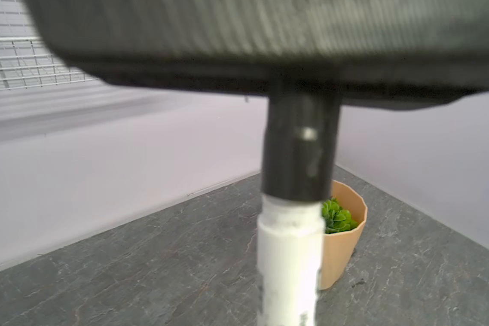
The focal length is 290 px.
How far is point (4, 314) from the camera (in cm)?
37.7
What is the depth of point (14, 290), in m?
0.405
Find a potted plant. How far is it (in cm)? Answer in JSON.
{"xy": [340, 239], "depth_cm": 36.7}
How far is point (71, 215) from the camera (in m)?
0.492
